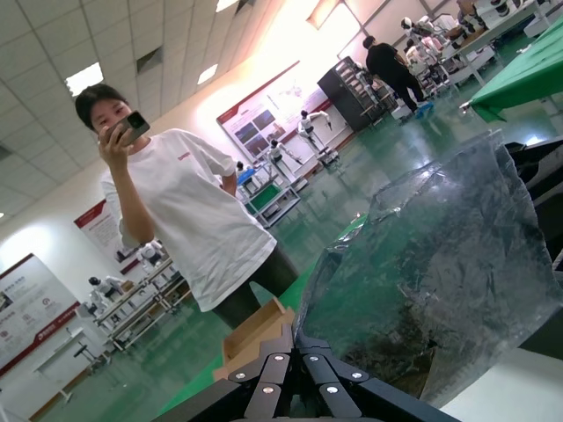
| nearer of the person located at (x=185, y=220) and the spot at (x=519, y=134) | the person located at (x=185, y=220) |
| the spot at (x=338, y=192) distance from lens | 5.84 m |
| the spot at (x=307, y=161) range from camera | 8.90 m |
| estimated depth of the spot at (x=61, y=246) | 7.57 m |
| measured depth of the spot at (x=28, y=31) | 3.64 m |
| range to the spot at (x=66, y=208) | 7.69 m |
